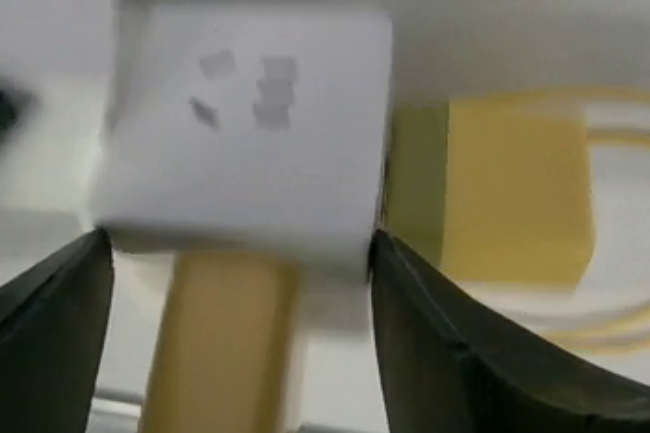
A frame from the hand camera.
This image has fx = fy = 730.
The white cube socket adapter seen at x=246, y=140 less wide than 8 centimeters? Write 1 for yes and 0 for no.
1

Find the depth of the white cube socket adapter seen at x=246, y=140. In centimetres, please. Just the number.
13.7

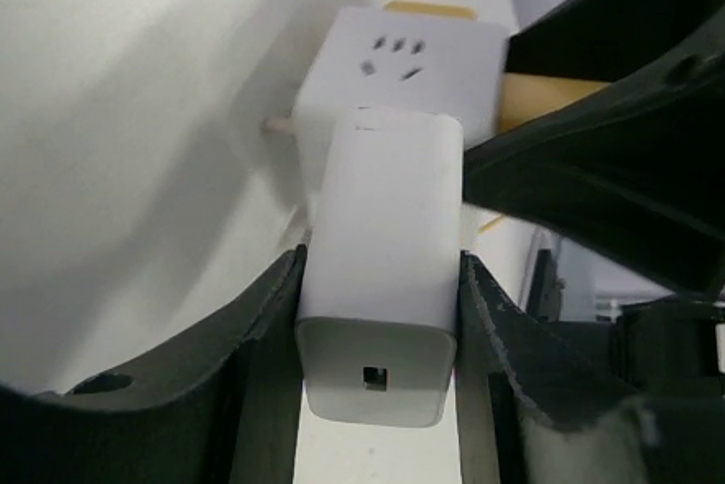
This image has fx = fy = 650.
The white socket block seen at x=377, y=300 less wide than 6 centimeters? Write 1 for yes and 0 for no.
1

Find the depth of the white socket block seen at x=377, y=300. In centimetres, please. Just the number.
11.8

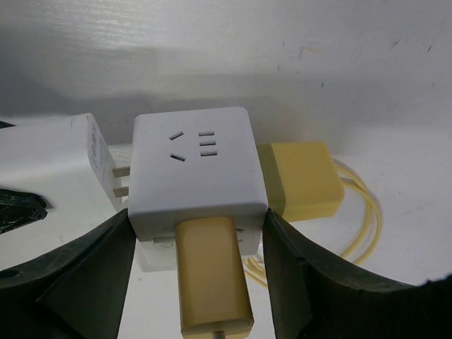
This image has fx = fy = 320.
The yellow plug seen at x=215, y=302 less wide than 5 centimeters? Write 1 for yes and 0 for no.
1

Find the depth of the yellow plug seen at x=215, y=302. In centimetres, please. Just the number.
11.8

